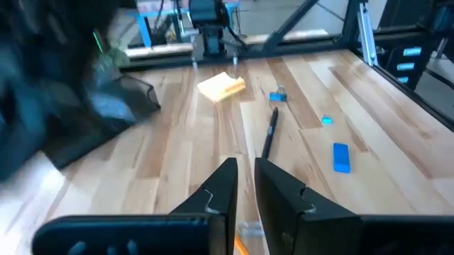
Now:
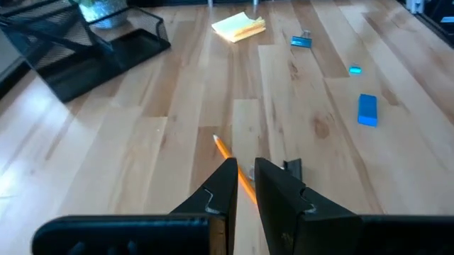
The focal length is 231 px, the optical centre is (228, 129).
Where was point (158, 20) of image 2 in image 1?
[148, 87]
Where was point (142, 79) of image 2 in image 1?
[135, 141]
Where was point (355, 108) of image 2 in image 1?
[329, 156]
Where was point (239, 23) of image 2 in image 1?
[221, 83]
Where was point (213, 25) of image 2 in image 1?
[198, 86]
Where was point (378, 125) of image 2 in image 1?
[351, 172]
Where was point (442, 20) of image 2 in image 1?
[397, 68]
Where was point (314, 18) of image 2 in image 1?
[287, 73]
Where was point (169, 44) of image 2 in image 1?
[159, 107]
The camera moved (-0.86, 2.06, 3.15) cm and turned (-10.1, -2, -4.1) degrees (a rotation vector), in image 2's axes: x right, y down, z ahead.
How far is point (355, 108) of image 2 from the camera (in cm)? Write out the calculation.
In image 1: (329, 156)
Lens distortion: small
With the camera's turn undone = (329, 156) rotated by (10.1, 2, 4.1) degrees = (337, 123)
Disparity in x = 337 - 355 = -18 px
Pixels from centre = 337 - 228 = 109 px
Depth = (focal length * move right - pixels from centre * move ahead) / disparity = (231 * (-0.86) - 109 * 3.15) / (-18) = (-198.66 - 343.35) / (-18) = -542.01 / (-18) = 30.1 cm
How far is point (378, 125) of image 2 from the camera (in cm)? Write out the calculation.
In image 1: (351, 172)
Lens distortion: small
With the camera's turn undone = (351, 172) rotated by (10.1, 2, 4.1) degrees = (357, 140)
Disparity in x = 357 - 378 = -21 px
Pixels from centre = 357 - 228 = 129 px
Depth = (focal length * move right - pixels from centre * move ahead) / disparity = (231 * (-0.86) - 129 * 3.15) / (-21) = (-198.66 - 406.35) / (-21) = -605.01 / (-21) = 28.8 cm
